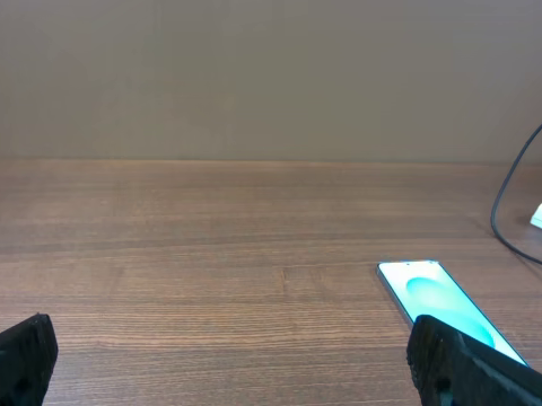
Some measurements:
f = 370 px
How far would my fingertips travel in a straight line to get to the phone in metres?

0.319 metres

